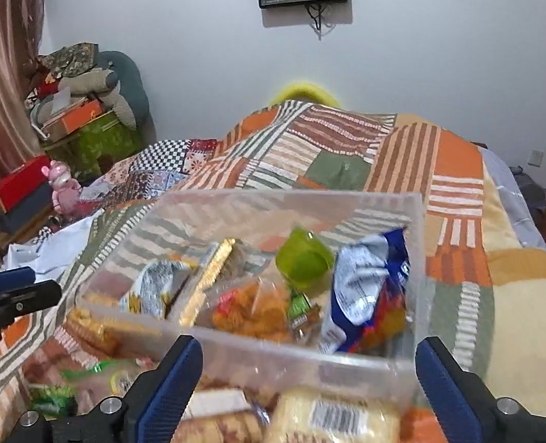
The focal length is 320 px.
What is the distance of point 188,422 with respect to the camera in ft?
0.471

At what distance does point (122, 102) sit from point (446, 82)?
1.615 meters

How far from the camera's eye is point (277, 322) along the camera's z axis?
0.209 metres

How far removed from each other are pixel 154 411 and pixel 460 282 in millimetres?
256

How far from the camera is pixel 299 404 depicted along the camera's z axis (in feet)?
0.525

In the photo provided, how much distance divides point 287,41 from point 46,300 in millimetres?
1469

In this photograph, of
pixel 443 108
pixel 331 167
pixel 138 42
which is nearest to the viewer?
pixel 331 167

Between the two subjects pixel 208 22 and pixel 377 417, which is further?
pixel 208 22

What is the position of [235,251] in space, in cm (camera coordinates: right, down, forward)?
(-3.4, 2.7, 28.2)

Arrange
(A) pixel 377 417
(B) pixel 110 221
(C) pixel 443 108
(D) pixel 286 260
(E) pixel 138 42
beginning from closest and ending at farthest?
(A) pixel 377 417
(D) pixel 286 260
(B) pixel 110 221
(C) pixel 443 108
(E) pixel 138 42

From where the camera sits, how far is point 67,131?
1257 millimetres

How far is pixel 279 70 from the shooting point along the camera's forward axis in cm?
141.2

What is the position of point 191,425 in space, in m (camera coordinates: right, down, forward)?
(-0.048, 0.109, 0.143)

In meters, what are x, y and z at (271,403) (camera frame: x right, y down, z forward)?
(-0.004, 0.126, 0.194)

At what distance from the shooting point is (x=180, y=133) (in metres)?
1.732

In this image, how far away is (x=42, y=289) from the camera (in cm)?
16.9

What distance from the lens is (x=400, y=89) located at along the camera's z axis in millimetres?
1308

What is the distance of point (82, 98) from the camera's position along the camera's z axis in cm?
139.2

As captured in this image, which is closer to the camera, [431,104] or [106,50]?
[431,104]

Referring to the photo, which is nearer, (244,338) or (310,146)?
(244,338)

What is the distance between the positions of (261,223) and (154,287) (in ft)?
0.396

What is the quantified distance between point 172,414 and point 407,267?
16.8 centimetres

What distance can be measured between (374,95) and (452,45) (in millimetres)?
466
